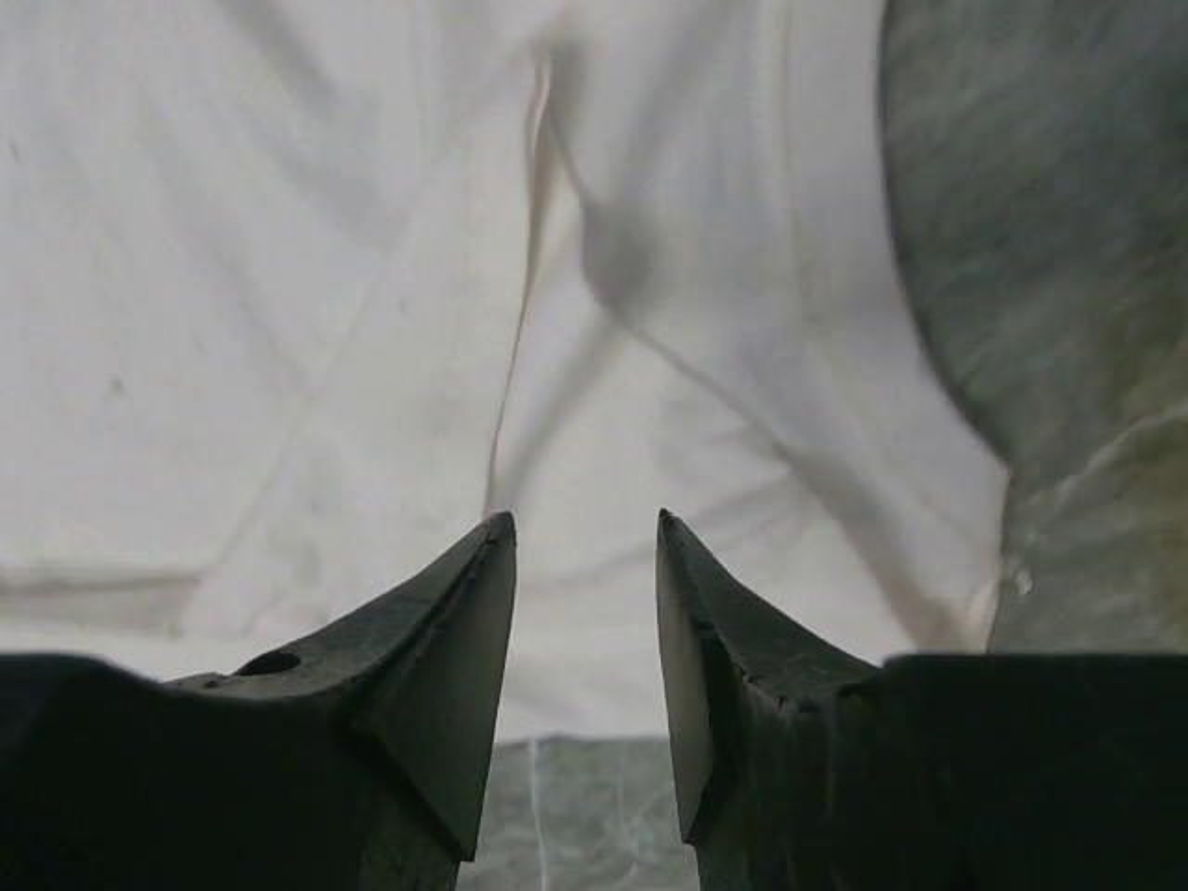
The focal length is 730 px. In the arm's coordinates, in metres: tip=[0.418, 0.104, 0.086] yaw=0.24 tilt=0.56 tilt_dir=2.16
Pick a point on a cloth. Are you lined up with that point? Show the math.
Cloth: at (368, 277)
Where the gripper would land: (645, 418)
Offset right in the image ~ -0.084 m
Offset up in the image ~ 0.039 m
Image right, in the arm's axes = (cos(yaw), sin(yaw)) = (cos(0.24), sin(0.24)) = (0.971, 0.238)
Image up, in the arm's axes = (-sin(yaw), cos(yaw)) = (-0.238, 0.971)
Move = offset right * image right + offset up * image up = -0.084 * (0.971, 0.238) + 0.039 * (-0.238, 0.971) = (-0.091, 0.018) m
Target = tip + move = (0.418, 0.104) + (-0.091, 0.018) = (0.327, 0.122) m
Length of the move = sqrt((-0.091)**2 + 0.018**2) = 0.093 m
Lined up (within 0.02 m)? 0.093 >= 0.02, so no
